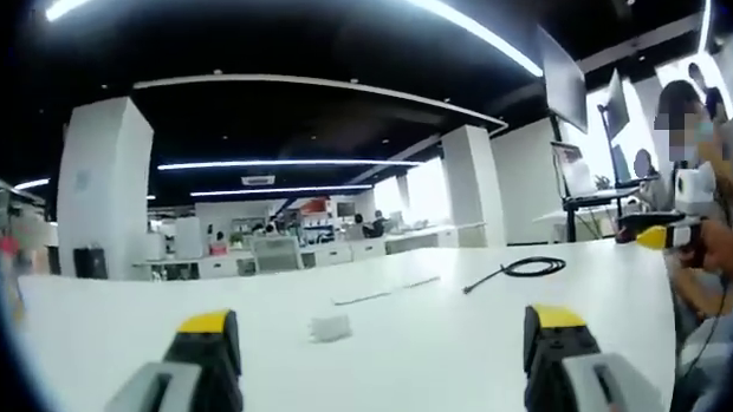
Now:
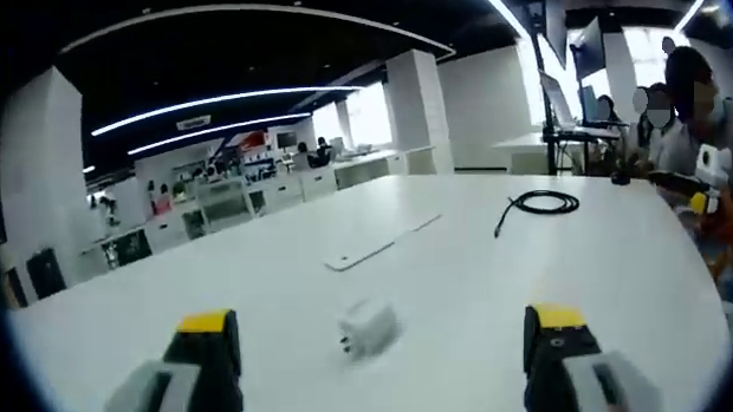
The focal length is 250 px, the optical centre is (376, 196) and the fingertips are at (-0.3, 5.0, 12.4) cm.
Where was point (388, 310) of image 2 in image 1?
[345, 318]
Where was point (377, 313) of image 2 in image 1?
[337, 316]
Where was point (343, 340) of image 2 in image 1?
[313, 330]
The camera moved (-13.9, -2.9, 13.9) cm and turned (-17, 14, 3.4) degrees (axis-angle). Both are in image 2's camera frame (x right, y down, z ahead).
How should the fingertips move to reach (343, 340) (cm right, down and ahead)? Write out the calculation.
In image 1: (313, 330)
Lens distortion: too large to triangulate
Depth ≈ 21.1 cm
Right of the camera ≈ -3.2 cm
Down from the camera ≈ 13.9 cm
From the fingertips = (right, down, depth) − fingertips = (-3.2, 13.9, 21.1) − (-0.3, 5.0, 12.4) = (-2.9, 8.9, 8.7) cm
Is that point where the fingertips would close? no
